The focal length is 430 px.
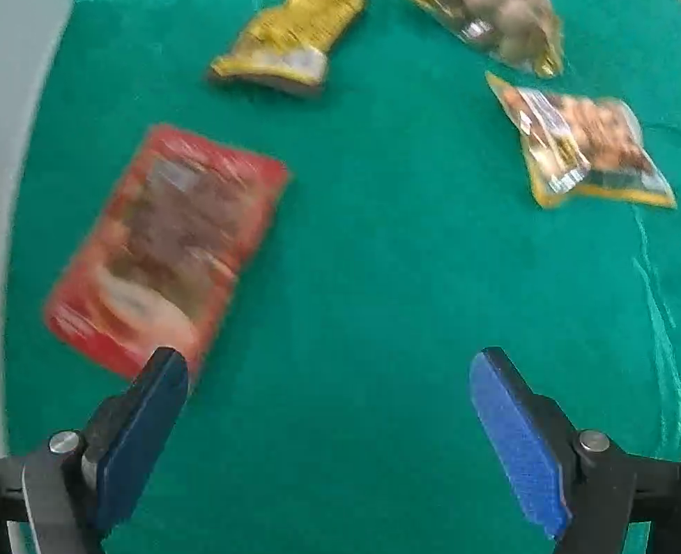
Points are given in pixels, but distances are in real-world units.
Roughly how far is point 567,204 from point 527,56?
0.396 feet

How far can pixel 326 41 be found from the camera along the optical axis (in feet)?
0.795

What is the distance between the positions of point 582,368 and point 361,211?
14.8cm

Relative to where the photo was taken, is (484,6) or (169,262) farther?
(484,6)

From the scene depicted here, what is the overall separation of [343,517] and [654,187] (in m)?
0.295

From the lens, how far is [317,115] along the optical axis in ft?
0.760

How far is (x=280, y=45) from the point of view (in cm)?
23.3

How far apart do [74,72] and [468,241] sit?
0.268 meters

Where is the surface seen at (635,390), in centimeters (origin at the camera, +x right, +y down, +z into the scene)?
(17.4, 7.1, 20.5)

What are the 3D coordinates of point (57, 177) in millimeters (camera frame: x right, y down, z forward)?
(-156, -52, 195)

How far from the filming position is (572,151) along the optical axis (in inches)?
8.97

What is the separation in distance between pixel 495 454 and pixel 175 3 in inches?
13.87

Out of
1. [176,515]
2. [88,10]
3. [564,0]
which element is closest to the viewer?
[176,515]

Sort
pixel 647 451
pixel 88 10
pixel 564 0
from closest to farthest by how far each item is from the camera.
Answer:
pixel 647 451
pixel 88 10
pixel 564 0

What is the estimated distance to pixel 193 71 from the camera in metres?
0.232

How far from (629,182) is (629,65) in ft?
0.629

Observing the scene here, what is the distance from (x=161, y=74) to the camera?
0.747 feet

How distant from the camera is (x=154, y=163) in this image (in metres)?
0.197

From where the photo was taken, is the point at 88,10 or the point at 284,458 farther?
the point at 88,10

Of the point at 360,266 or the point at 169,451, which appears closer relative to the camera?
the point at 169,451

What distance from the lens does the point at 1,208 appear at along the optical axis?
17.6cm

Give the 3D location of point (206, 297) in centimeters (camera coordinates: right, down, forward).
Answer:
(-5.6, 0.9, 17.4)

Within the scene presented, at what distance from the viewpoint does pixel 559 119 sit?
0.231m
